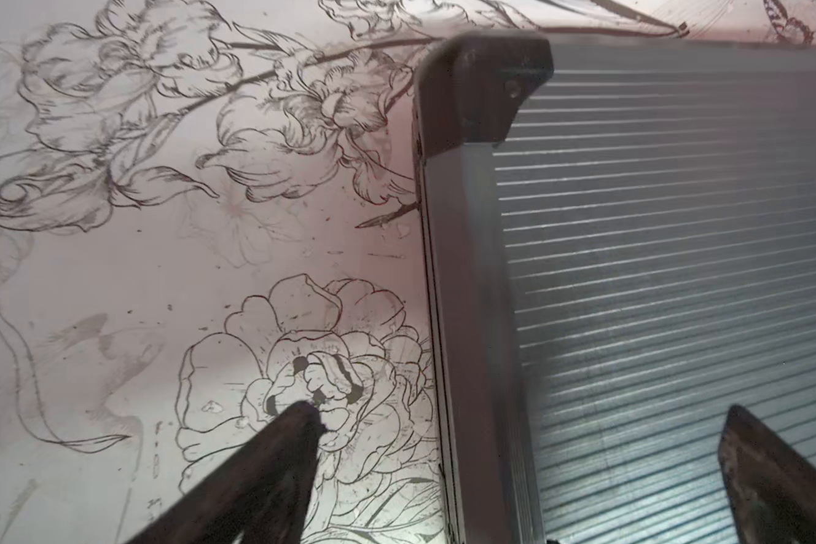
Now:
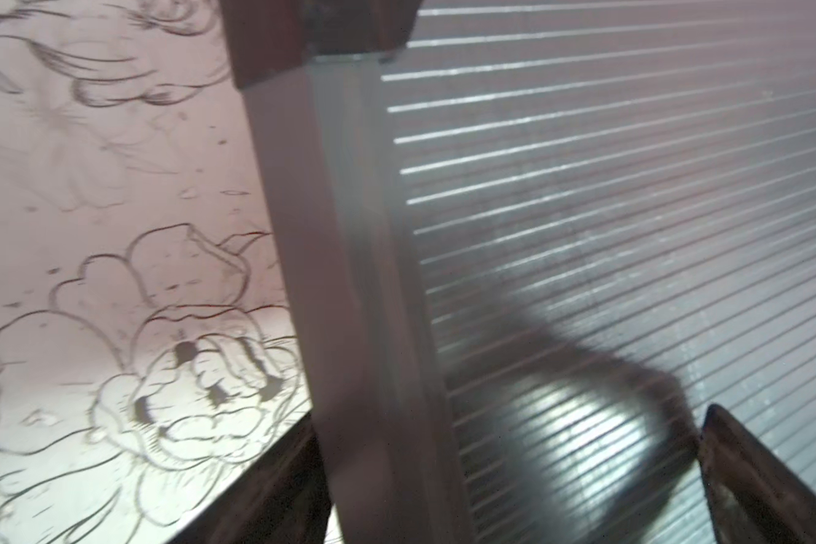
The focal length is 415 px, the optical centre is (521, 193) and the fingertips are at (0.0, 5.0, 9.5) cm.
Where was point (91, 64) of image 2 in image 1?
[256, 177]
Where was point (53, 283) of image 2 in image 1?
[226, 314]
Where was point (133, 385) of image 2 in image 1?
[267, 386]
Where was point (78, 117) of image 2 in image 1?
[247, 209]
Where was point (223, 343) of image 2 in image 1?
[324, 358]
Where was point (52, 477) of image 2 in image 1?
[215, 450]
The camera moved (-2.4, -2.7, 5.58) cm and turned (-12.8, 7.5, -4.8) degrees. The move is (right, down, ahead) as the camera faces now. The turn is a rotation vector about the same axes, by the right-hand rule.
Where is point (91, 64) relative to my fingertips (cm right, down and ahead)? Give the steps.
Match in image 1: (256, 177)
Lens distortion: small
With the camera's turn undone = (256, 177) rotated by (12.8, -7.5, 4.8) degrees = (165, 46)
Parallax in x = 165 - 91 = 74 px
Pixels from centre = 165 - 521 = -356 px
Depth = (focal length · move right - pixels from centre · move ahead) / parallax = (415 · (-2.4) - (-356) · 5.58) / 74 = (-996 - (-1986.48)) / 74 = 990.48 / 74 = 13.4 cm
Right of the camera ≈ -13.9 cm
Down from the camera ≈ -3.9 cm
From the fingertips = (right, down, depth) - fingertips = (-13.9, -3.9, 13.4) - (0.0, 5.0, 9.5) = (-13.9, -8.9, 3.9) cm
Between the fingers? no
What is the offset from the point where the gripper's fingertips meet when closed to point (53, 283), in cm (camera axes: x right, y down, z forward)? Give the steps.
Match in image 1: (226, 314)
Lens distortion: small
With the camera's turn undone = (226, 314) rotated by (12.8, -7.5, 4.8) degrees = (142, 197)
Parallax in x = 142 - 53 = 89 px
Pixels from centre = 142 - 521 = -379 px
Depth = (focal length · move right - pixels from centre · move ahead) / parallax = (415 · (-2.4) - (-379) · 5.58) / 89 = (-996 - (-2114.82)) / 89 = 1118.82 / 89 = 12.6 cm
Right of the camera = (x - centre x) · depth / focal length = (53 - 521) · 12.6 / 415 = -14.2 cm
Down from the camera = (y - centre y) · depth / focal length = (283 - 193) · 12.6 / 415 = 2.7 cm
From the fingertips = (right, down, depth) - fingertips = (-14.2, 2.7, 12.6) - (0.0, 5.0, 9.5) = (-14.2, -2.3, 3.1) cm
Between the fingers? no
